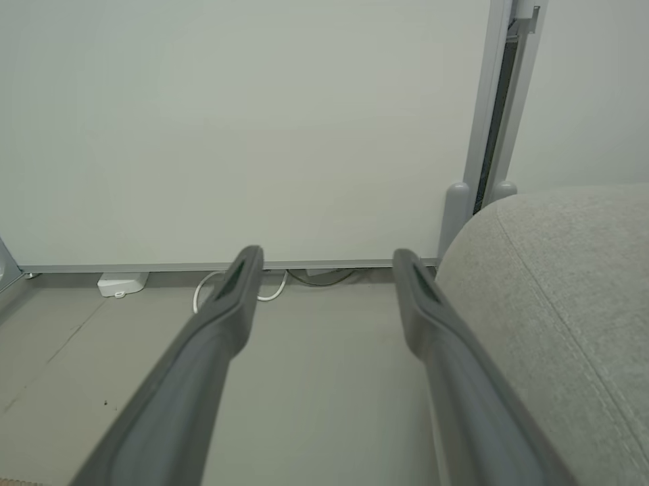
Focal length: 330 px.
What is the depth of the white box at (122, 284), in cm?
70.2
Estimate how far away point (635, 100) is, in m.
0.49
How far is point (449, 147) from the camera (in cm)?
55.0
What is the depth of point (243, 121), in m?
0.54
